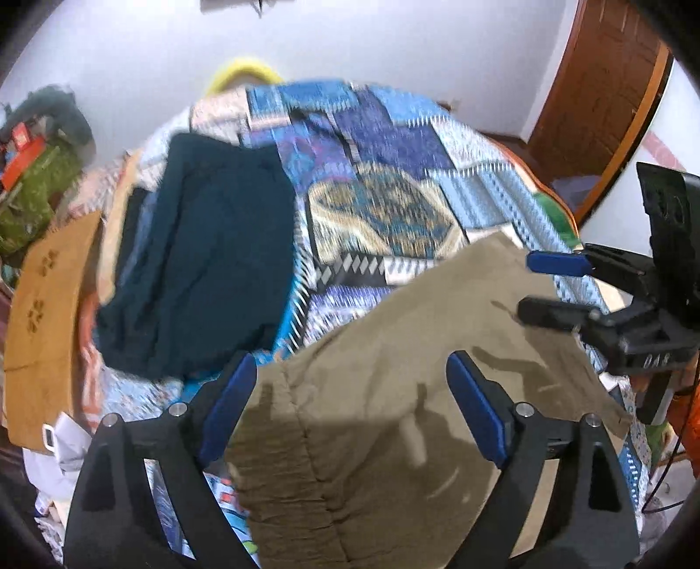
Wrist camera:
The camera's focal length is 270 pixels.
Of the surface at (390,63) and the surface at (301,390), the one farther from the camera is the surface at (390,63).
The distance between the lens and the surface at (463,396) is 87 millimeters.
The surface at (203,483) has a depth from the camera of 42 millimeters.
